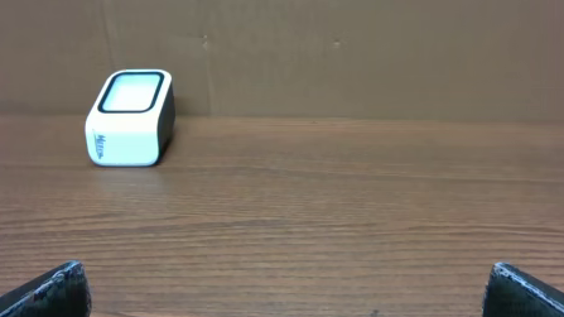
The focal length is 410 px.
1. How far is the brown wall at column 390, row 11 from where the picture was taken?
about 0.556 m
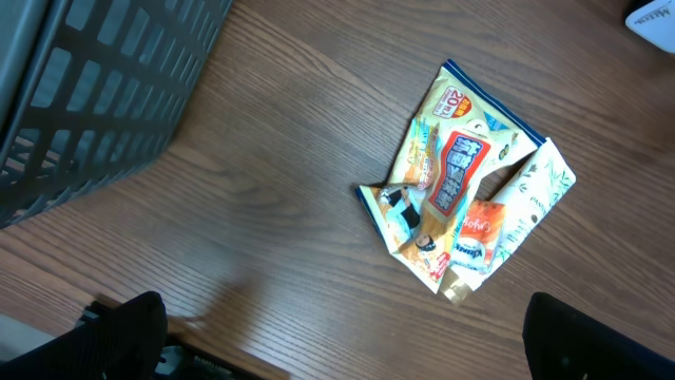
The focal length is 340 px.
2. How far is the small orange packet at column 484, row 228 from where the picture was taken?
about 0.359 m
